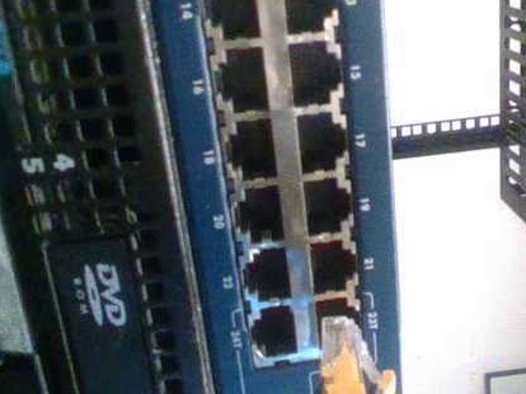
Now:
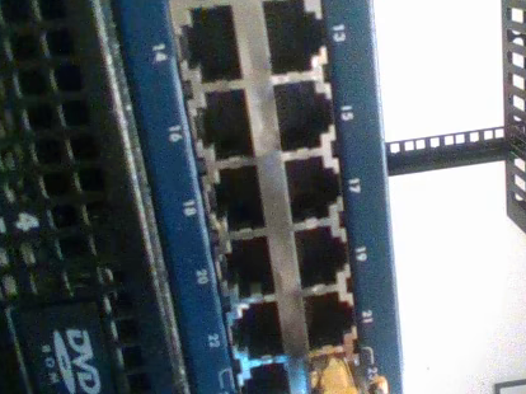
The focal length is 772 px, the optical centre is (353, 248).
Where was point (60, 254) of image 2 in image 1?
[92, 194]
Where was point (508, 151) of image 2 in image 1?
[503, 136]
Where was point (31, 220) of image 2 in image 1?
[67, 161]
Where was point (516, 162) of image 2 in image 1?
[511, 146]
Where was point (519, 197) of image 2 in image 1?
[512, 180]
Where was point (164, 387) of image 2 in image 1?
[183, 321]
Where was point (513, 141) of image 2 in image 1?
[509, 126]
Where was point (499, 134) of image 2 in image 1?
[495, 121]
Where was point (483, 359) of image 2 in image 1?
[474, 348]
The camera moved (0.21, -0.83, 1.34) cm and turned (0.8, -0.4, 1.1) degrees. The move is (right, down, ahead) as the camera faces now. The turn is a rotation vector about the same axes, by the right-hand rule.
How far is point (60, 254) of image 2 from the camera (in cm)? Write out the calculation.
Match in image 1: (92, 194)
Lens distortion: small
Without the rotation = (92, 194) rotated by (-0.8, 0.4, -1.1) degrees = (97, 210)
Parallax in y = 210 - 254 = -44 px
Pixels from centre = 210 - 248 = -38 px
Depth = (focal length · move down - pixels from centre · move ahead) / parallax = (772 · (-0.83) - (-38) · 1.34) / (-44) = (-640.76 - (-50.92)) / (-44) = -589.84 / (-44) = 13.4 cm
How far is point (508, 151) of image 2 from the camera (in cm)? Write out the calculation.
Match in image 1: (503, 136)
Lens distortion: small
Without the rotation = (503, 136) rotated by (-0.8, 0.4, -1.1) degrees = (506, 144)
Parallax in y = 144 - 151 = -7 px, too small to triangulate
Depth ≈ 60.6 cm
